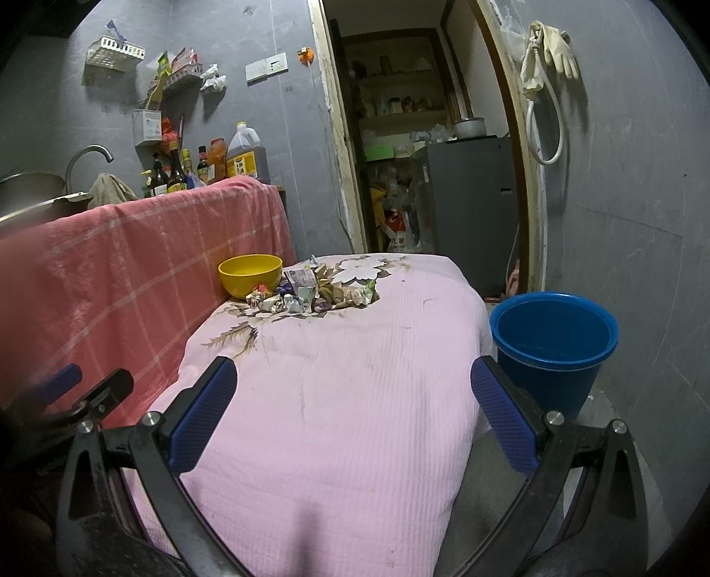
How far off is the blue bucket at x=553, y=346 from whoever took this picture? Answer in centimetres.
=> About 49.7 centimetres
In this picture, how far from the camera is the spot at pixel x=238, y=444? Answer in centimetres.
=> About 19.9 centimetres
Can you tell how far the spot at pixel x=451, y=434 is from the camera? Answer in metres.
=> About 0.195 metres
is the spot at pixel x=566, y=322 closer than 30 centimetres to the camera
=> No
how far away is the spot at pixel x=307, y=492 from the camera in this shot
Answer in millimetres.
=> About 159 millimetres
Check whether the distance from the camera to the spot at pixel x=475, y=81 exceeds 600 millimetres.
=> Yes
